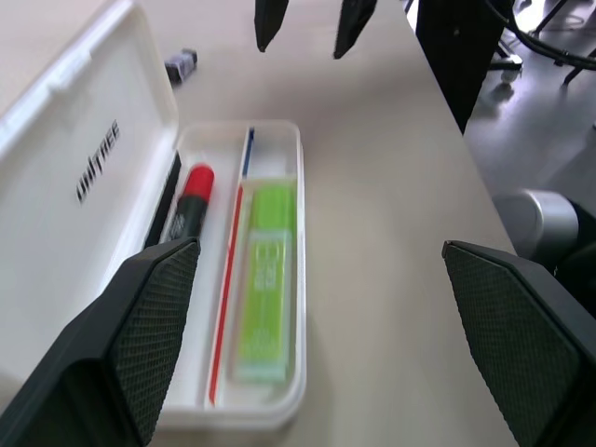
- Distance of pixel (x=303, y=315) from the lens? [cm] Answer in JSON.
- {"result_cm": 17}
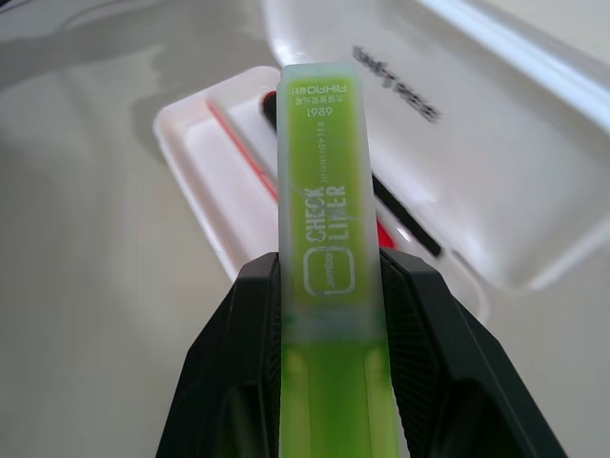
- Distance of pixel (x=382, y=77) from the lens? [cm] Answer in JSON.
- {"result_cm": 18}
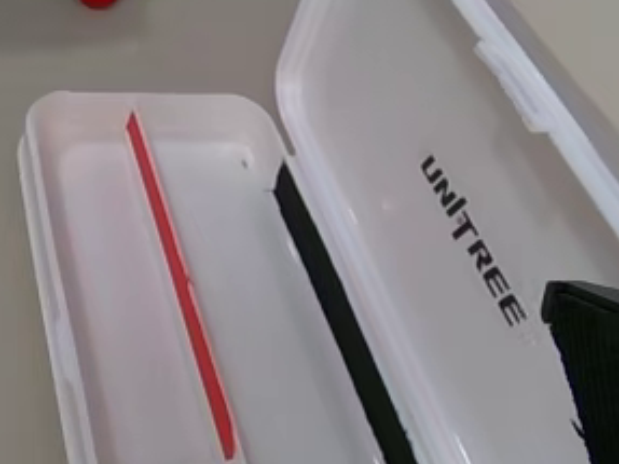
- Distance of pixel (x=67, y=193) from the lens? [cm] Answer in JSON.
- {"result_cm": 26}
